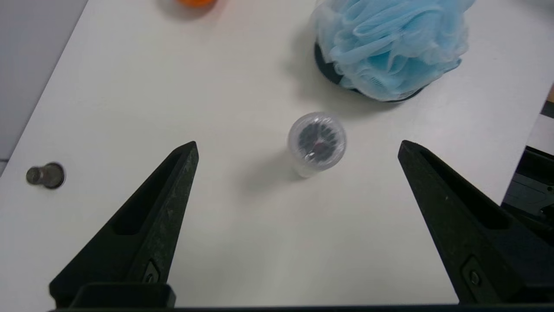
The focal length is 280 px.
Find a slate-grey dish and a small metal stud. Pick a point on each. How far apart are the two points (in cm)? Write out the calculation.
Slate-grey dish: pixel (329, 73), depth ≈ 32.3 cm
Small metal stud: pixel (46, 176), depth ≈ 34.6 cm
Gap across the image ≈ 37.0 cm
Depth gap = 34.6 − 32.3 = 2.3 cm
Total distance = √(gap across the image² + depth gap²) = √(37.0² + 2.3²) = 37.1 cm
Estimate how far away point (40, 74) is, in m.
0.374
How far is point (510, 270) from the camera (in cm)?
6.8
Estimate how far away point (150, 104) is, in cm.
36.3
